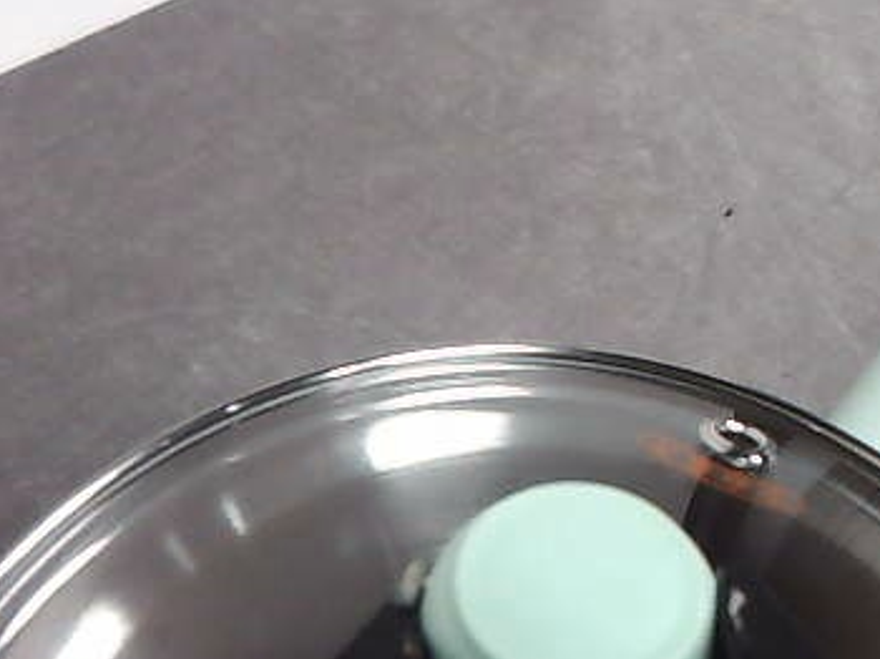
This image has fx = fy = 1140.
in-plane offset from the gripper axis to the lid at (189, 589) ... 2.3 in to the left, 1.0 in down.
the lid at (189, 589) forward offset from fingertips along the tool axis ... 1.7 in.
